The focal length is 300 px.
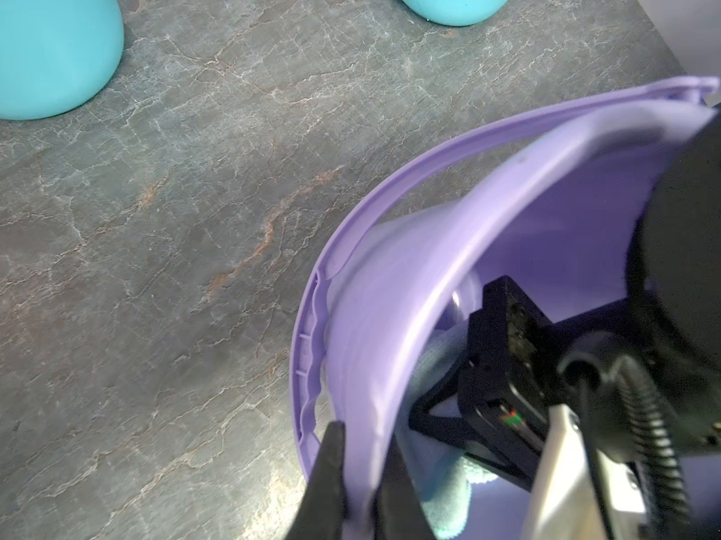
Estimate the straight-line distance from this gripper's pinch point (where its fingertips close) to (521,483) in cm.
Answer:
9.7

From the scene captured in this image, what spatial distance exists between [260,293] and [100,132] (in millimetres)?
207

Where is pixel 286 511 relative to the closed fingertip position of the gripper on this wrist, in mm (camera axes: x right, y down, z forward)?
(-57, 134, 150)

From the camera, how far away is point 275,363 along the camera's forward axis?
265 mm

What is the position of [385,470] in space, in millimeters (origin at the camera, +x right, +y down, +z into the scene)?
(6, 45, 74)

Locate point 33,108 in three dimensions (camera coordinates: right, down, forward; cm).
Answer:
(-27.8, -12.9, 24.7)

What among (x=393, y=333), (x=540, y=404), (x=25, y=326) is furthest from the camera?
(x=25, y=326)

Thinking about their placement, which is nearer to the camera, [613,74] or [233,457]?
[233,457]

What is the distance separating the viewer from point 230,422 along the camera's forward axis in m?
0.250

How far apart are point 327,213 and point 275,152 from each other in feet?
0.259

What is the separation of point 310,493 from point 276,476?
0.221 m

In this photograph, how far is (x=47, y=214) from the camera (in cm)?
25.4

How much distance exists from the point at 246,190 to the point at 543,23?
0.431 meters

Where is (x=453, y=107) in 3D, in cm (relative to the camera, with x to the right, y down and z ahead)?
(10.5, -17.5, 35.0)

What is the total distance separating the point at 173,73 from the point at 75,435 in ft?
1.037

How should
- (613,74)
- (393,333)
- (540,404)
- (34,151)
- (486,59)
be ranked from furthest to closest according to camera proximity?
(613,74), (486,59), (34,151), (540,404), (393,333)

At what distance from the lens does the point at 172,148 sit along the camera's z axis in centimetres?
28.4

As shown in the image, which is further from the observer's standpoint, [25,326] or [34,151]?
[34,151]

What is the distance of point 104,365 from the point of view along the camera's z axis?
0.242m

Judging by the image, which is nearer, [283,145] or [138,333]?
[138,333]

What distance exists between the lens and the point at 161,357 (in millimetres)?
250

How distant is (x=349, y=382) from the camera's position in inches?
2.98

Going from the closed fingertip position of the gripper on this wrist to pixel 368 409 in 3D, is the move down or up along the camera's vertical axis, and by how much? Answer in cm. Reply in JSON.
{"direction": "up", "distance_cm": 2.0}

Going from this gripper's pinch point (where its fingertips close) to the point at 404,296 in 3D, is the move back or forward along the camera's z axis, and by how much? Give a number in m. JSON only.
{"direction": "back", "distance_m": 0.027}

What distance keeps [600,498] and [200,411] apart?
259 millimetres

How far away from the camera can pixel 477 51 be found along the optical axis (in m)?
0.371

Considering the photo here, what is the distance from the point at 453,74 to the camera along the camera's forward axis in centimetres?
35.8
